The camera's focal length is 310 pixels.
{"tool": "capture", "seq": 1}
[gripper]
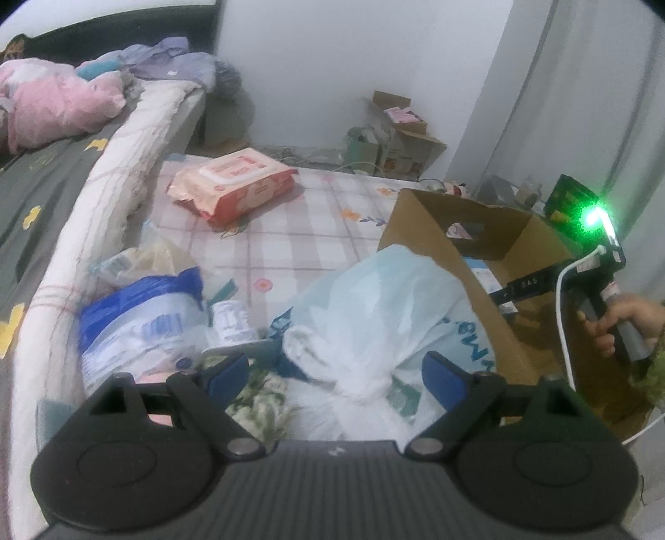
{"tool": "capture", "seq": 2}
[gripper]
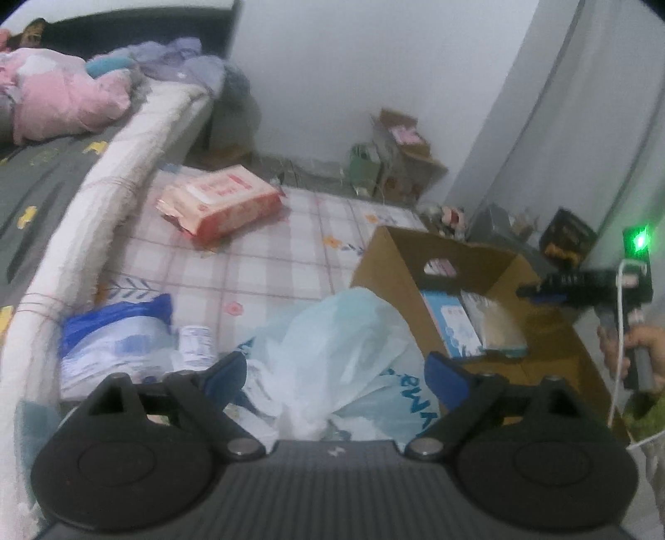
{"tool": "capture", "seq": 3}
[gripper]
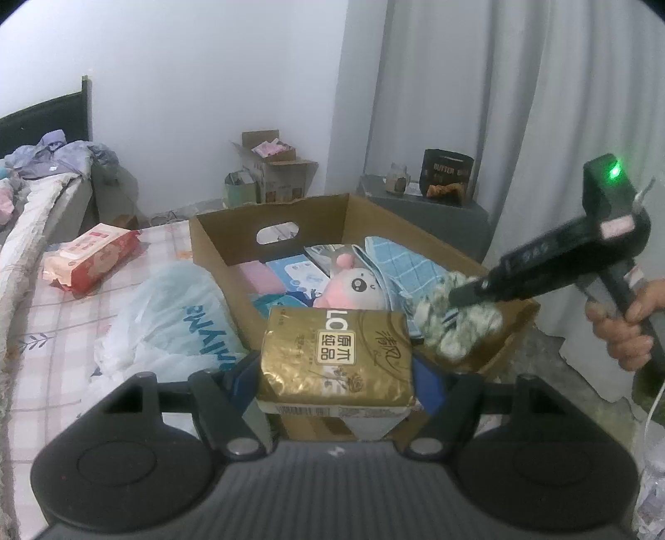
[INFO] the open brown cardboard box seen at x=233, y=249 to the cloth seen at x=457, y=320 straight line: 34.5 cm
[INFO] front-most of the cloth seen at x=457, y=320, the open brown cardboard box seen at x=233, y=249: the cloth
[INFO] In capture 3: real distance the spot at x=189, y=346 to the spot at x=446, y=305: 21.8 cm
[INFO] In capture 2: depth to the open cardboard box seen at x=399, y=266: 32.2 cm
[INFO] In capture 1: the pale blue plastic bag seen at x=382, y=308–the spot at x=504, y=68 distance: 170.4 cm
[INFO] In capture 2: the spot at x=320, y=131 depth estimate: 180.2 cm
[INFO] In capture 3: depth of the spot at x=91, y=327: 33.6 cm
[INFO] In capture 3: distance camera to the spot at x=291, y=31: 151.0 cm
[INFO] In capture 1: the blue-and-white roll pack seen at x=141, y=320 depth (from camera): 19.8 cm
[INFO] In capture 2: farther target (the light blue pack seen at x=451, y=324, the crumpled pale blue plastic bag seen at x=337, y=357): the light blue pack
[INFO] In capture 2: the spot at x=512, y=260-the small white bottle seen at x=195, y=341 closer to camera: the small white bottle seen at x=195, y=341
